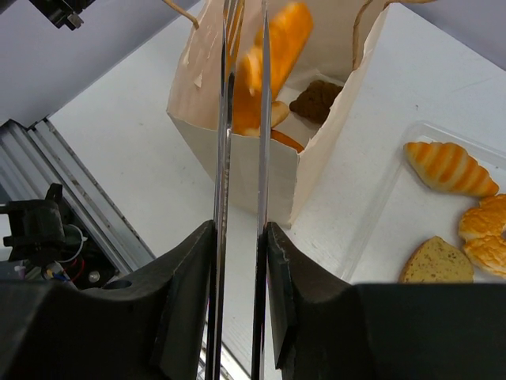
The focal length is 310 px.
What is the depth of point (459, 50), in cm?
59.5
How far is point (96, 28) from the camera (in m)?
0.62
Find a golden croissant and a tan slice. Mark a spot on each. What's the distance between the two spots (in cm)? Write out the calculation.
Golden croissant: pixel (451, 168), depth ≈ 47.3 cm
Tan slice: pixel (433, 263), depth ≈ 46.4 cm
Offset in the image plane ≈ 14.8 cm
Depth offset = 47.3 - 46.4 = 0.9 cm
Total distance = √(offset in the image plane² + depth offset²) = √(14.8² + 0.9²) = 14.8 cm
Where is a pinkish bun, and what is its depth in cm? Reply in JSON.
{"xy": [484, 233], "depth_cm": 45.5}
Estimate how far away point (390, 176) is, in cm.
53.5
